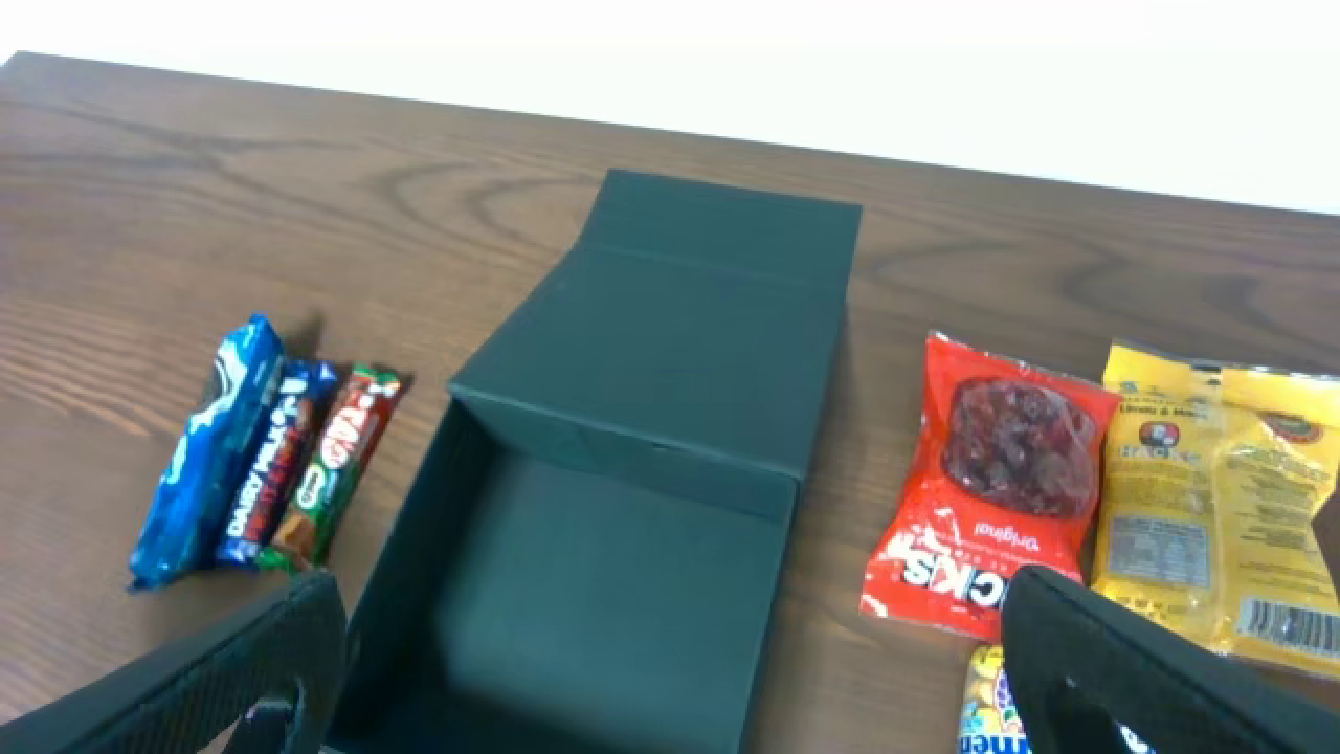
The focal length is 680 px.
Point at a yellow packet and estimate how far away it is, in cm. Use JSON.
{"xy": [1221, 457], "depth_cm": 35.5}
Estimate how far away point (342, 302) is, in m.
0.513
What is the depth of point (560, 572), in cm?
40.1
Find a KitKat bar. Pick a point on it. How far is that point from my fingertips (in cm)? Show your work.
Where the fingertips would meet: pixel (662, 623), depth ≈ 9.5 cm
KitKat bar: pixel (365, 401), depth ≈ 44.9 cm
Forward = object depth − fingertip depth = 44.9 − 9.5 = 35.4 cm
Right of the fingertips ≈ -19.7 cm
Down from the fingertips ≈ -1.7 cm
Straight-line distance = √(forward² + right² + down²) = √(35.4² + (-19.7)² + (-1.7)²) = 40.5 cm
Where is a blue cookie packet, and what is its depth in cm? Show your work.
Pixel: (220, 438)
Edges: (156, 588), (267, 323)
Span in the image = √((267 − 156)² + (588 − 323)²) = 287 px
Physical span ≈ 17.3 cm
Distance from the camera = focal length × physical span / span in the image = 680 × 17.3 / 287 = 41.0 cm
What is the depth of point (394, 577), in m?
0.362
